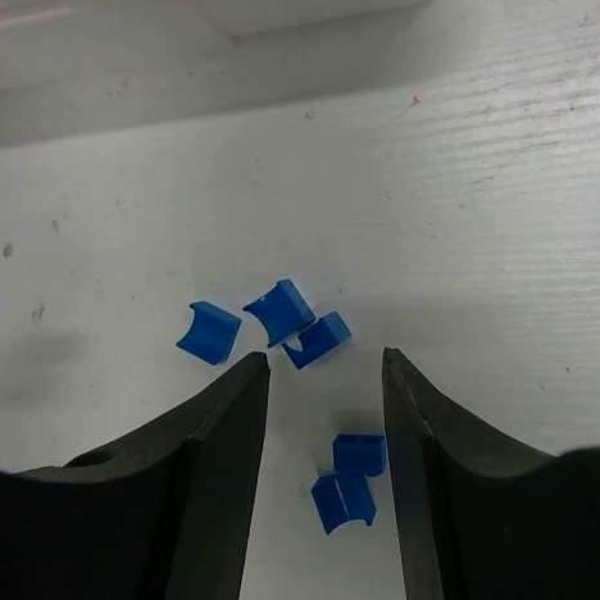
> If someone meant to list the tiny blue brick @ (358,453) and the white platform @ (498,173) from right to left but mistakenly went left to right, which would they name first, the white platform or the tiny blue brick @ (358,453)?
The tiny blue brick.
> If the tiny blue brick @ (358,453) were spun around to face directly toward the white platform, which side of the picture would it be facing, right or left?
Right.
